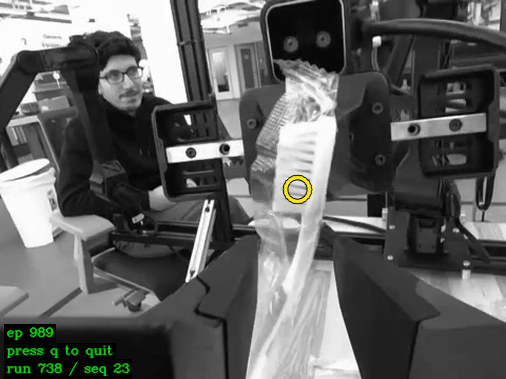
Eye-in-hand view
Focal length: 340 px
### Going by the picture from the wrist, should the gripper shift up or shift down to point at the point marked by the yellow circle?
Up

